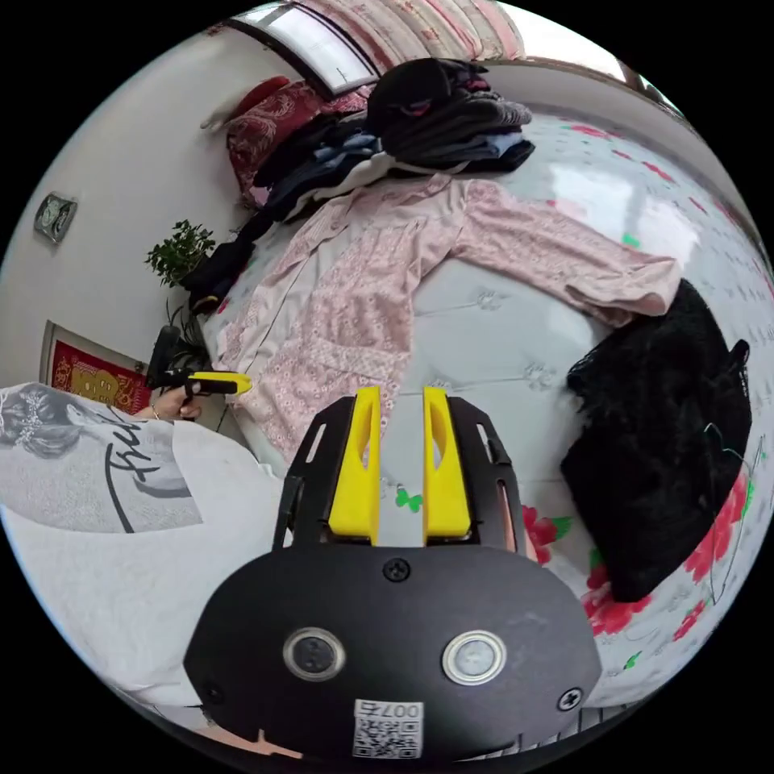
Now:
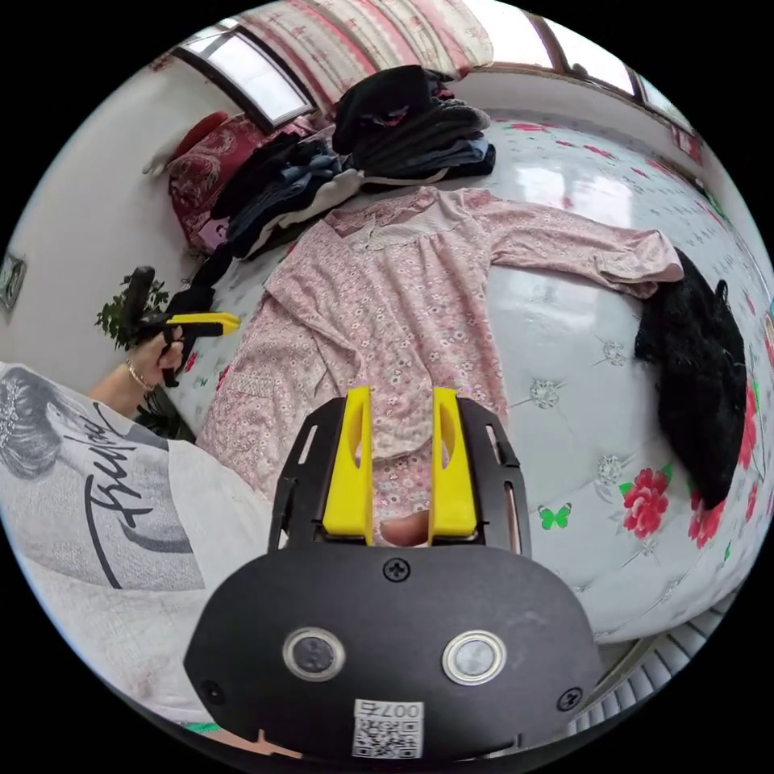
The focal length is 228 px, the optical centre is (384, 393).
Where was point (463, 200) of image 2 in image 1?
[466, 191]
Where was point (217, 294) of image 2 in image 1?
[256, 250]
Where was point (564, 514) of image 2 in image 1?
hidden
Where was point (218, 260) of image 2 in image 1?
[263, 216]
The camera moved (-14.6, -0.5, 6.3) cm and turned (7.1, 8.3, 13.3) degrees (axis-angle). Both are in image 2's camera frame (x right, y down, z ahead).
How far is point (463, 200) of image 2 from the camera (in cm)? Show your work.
In image 1: (466, 191)
Lens distortion: too large to triangulate
Depth by eye ≈ 34.9 cm
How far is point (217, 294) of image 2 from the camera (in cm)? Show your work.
In image 1: (256, 250)
Lens distortion: too large to triangulate
Depth by eye ≈ 68.3 cm
